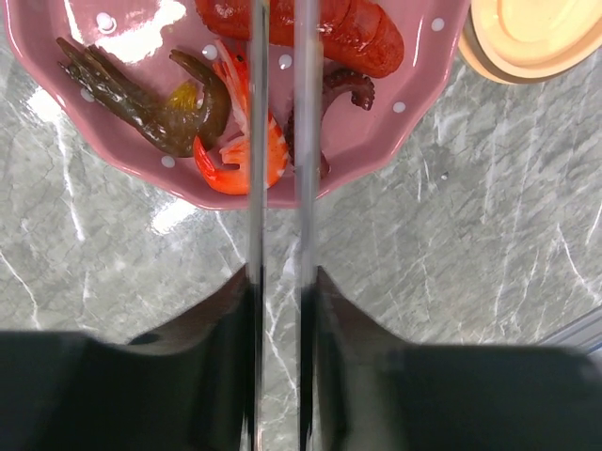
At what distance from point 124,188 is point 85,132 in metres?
0.047

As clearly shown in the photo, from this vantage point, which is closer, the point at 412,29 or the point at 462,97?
the point at 412,29

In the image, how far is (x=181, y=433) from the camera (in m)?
0.062

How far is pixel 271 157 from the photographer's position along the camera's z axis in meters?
0.190

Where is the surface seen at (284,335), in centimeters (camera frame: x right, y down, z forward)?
(-1.2, 8.6, 29.2)

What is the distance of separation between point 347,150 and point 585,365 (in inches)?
7.19

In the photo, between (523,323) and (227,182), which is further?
(523,323)

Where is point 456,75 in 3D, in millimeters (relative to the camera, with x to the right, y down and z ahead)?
(91, -88, 212)

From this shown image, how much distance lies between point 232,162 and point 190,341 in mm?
127

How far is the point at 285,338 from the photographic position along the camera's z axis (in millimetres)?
294

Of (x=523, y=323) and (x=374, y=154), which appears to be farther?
(x=523, y=323)

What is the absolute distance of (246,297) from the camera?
10.9 cm

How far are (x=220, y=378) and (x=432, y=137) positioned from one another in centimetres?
20.1

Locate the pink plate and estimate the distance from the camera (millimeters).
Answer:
(415, 88), 192 millimeters

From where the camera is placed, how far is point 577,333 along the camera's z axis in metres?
0.390

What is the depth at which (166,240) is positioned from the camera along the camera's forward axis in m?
0.225

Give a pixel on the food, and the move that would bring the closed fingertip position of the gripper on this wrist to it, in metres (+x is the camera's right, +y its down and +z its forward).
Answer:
[246,154], offset (-0.021, -0.054, 0.035)

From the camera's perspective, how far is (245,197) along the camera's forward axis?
0.646 ft

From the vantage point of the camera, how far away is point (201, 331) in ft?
0.261
